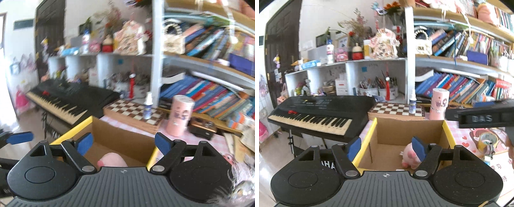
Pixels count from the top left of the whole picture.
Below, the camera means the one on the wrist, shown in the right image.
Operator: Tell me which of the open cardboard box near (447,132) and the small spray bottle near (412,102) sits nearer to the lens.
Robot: the open cardboard box
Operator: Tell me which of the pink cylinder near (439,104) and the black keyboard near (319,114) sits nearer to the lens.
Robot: the pink cylinder
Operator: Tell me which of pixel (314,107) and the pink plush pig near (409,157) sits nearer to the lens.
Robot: the pink plush pig near (409,157)
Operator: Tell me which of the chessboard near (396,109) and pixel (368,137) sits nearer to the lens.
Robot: pixel (368,137)
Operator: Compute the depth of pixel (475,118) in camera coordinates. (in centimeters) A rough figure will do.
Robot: 10 cm
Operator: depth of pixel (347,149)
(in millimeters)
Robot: 100 mm
